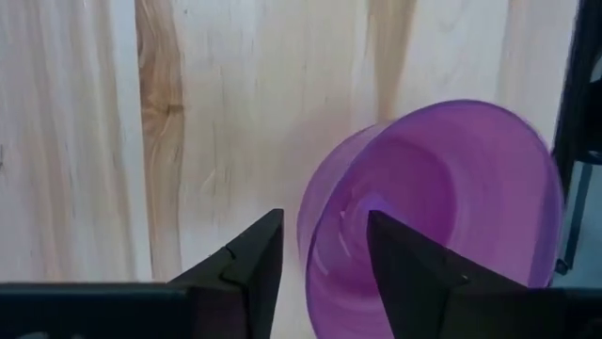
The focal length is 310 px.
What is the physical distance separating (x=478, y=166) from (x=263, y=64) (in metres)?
0.10

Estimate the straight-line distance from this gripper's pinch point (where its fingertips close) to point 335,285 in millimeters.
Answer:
46

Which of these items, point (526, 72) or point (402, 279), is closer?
point (402, 279)

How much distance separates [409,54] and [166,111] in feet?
0.38

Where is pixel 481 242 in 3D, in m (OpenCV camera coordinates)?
(0.082, 0.032, 0.140)

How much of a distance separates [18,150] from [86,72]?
3.7 cm

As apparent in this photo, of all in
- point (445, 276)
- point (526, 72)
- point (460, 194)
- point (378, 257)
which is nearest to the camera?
point (445, 276)

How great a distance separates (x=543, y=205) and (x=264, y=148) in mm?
120

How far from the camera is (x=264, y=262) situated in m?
0.07

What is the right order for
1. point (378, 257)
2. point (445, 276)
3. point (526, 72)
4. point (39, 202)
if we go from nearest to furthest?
point (445, 276)
point (378, 257)
point (39, 202)
point (526, 72)

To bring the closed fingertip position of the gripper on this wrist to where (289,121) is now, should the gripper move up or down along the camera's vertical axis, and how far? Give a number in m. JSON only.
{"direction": "up", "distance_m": 0.042}

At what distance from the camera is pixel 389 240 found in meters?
0.09

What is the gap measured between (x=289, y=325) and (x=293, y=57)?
0.13m

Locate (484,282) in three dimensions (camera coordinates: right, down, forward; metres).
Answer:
(0.036, 0.022, 0.059)

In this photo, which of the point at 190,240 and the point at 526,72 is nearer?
the point at 190,240

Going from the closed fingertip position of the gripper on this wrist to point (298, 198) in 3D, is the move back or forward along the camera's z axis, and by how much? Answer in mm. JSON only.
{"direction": "forward", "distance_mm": 36}

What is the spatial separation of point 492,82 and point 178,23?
0.16m

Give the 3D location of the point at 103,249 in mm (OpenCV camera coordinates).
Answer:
(-82, 31, 124)

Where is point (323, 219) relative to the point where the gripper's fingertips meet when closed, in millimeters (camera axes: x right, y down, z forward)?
(-1, 2, 27)

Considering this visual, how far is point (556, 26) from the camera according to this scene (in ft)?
0.58

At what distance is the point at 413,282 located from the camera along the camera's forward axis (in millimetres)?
72

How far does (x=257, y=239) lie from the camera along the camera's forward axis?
3.13 inches

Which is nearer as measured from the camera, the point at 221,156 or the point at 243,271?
the point at 243,271

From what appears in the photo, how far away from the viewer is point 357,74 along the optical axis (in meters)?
0.14

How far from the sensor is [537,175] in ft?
0.40

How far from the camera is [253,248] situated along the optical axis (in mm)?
74

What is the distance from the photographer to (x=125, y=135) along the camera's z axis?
0.390 feet
